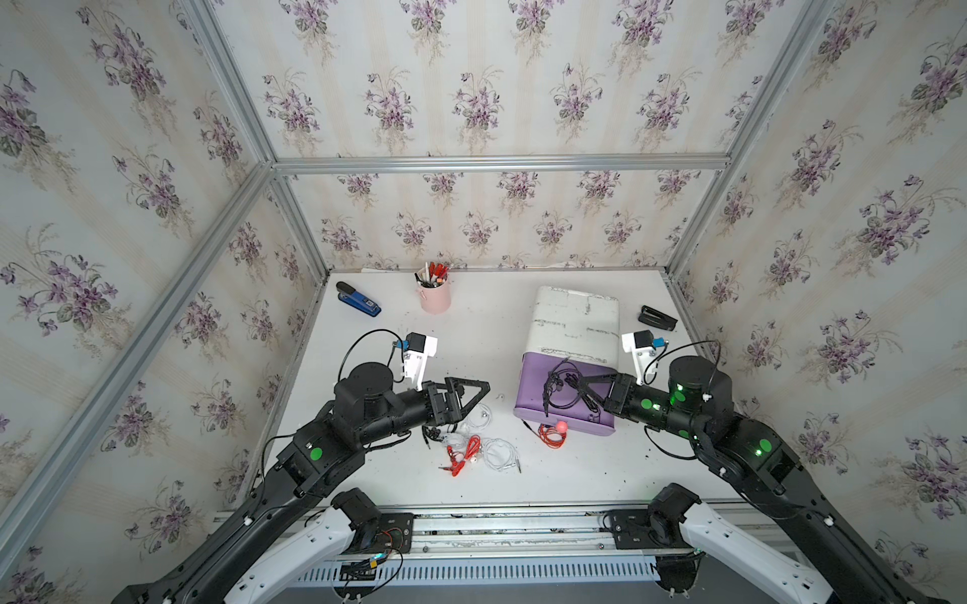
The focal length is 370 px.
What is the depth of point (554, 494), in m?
0.795
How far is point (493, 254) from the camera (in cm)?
123.5
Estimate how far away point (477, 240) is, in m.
1.191
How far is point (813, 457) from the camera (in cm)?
76.4
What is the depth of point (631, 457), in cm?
85.2
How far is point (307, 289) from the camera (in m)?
1.192
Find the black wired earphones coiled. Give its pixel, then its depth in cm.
(591, 408), 77.0 cm
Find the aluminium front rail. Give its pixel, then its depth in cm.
(441, 534), 76.1 cm
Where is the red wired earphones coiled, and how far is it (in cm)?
(554, 436), 87.9 cm
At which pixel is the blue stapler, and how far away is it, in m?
(355, 300), 1.109 m
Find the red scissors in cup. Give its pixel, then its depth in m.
(434, 271), 1.081 m
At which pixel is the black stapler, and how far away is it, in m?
(648, 314), 1.093 m
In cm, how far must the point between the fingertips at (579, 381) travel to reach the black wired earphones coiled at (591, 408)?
15.2
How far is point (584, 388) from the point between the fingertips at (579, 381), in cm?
2.0
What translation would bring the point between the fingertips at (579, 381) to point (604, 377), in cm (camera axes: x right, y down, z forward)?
3.2, -1.5, -3.8
